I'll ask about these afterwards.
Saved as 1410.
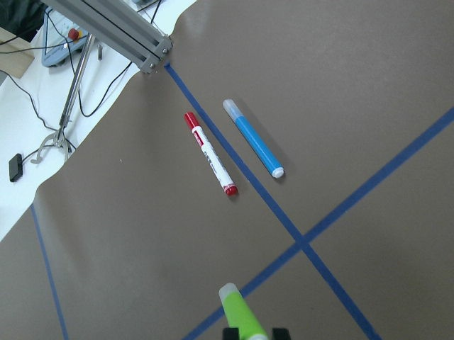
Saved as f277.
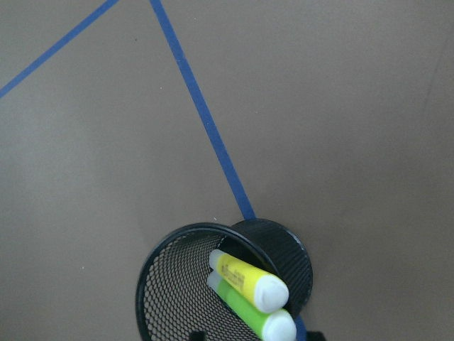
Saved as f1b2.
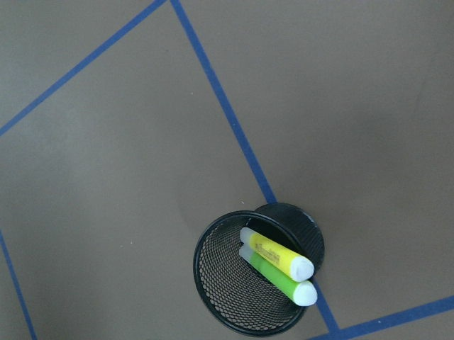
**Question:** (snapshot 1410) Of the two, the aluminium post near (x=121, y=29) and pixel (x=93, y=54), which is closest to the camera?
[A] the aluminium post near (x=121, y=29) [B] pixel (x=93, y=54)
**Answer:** A

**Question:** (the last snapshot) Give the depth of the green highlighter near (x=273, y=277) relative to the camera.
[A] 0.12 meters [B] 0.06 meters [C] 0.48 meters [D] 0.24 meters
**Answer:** D

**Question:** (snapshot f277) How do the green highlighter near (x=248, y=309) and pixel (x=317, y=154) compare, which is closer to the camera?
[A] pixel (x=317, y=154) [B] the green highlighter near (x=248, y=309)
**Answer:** B

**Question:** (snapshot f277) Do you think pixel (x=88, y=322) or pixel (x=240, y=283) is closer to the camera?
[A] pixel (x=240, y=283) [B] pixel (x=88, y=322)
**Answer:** A

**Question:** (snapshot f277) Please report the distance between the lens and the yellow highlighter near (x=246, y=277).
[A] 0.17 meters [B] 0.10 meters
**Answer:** A

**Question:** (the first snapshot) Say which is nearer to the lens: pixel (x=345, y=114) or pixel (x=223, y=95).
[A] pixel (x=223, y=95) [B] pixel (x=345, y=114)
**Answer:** B

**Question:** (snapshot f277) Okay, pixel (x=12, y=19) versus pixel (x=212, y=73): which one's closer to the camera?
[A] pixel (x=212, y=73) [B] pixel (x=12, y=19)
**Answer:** A

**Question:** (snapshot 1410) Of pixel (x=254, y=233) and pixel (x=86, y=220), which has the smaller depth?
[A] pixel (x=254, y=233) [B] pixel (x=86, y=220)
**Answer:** A

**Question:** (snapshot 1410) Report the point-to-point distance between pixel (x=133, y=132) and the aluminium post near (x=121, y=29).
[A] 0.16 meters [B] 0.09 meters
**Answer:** A

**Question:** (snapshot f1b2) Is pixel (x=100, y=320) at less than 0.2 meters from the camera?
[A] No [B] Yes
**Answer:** A

